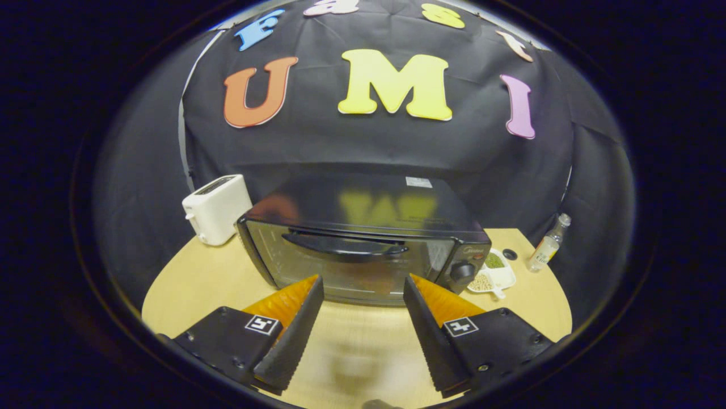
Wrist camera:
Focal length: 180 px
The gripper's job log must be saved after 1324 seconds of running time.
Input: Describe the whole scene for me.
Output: A black toaster oven sits on a light wooden table, with a white toaster to its left and a white dish and a clear bottle to its right. Behind it hangs a dark cloth with large colorful letters on it. Two gripper fingers with orange parts reach in from the bottom of the view.
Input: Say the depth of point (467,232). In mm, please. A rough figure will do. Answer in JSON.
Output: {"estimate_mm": 194}
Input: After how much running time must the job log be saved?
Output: 1324 seconds
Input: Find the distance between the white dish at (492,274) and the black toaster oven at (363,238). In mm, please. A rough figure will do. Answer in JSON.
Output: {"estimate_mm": 356}
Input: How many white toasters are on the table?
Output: One
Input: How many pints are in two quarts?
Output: Four pints
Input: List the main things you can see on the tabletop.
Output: White toaster, black toaster oven, white dish, clear bottle
